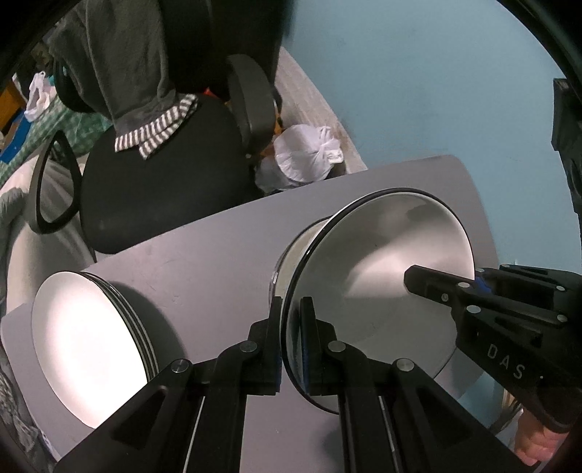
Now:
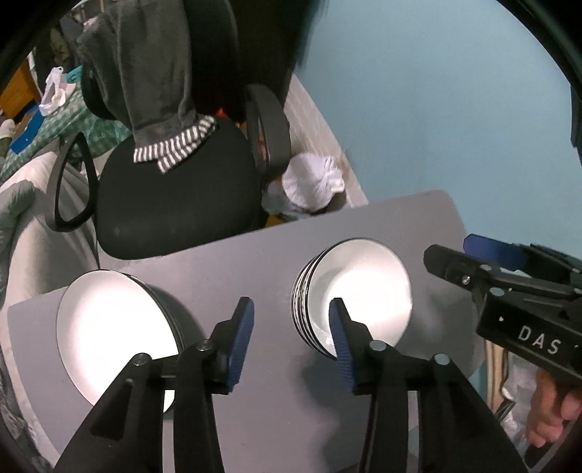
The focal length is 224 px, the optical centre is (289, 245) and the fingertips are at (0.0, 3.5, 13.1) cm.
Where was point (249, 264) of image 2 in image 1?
[221, 249]
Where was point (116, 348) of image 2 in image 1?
[87, 353]
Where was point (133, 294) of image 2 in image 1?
[91, 294]
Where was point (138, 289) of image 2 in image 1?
[95, 288]
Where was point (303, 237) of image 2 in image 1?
[286, 211]
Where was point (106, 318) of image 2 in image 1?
[74, 322]
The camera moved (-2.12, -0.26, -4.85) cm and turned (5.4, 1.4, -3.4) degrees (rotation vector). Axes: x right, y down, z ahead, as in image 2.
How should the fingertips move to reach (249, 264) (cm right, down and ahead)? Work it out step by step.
Match in image 1: (221, 249)
Lens distortion: small
Without the rotation = (221, 249) rotated by (-5.4, -1.4, 3.4) degrees = (214, 266)
Parallax in x = 214 - 249 = -35 px
Pixels from centre = 214 - 289 = -75 px
Depth = (focal length · move right - pixels from centre · move ahead) / parallax = (224 · (-2.12) - (-75) · (-4.85)) / (-35) = (-474.88 - 363.75) / (-35) = -838.63 / (-35) = 24.0 cm
Right of the camera = (x - centre x) · depth / focal length = (249 - 289) · 24.0 / 224 = -4.3 cm
Down from the camera = (y - centre y) · depth / focal length = (264 - 245) · 24.0 / 224 = 2.0 cm
Offset = (right, down, depth) - fingertips = (-4.3, 2.0, 24.0) - (0.0, 3.5, 13.1) = (-4.3, -1.5, 10.9) cm
Between the fingers? no
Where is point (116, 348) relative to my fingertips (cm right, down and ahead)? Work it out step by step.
Match in image 1: (87, 353)
Lens distortion: too large to triangulate
Estimated depth ≈ 17.1 cm
Right of the camera ≈ -19.1 cm
Down from the camera ≈ 11.3 cm
Offset = (right, down, depth) - fingertips = (-19.1, 11.3, 17.1) - (0.0, 3.5, 13.1) = (-19.1, 7.8, 4.0) cm
Between the fingers? no
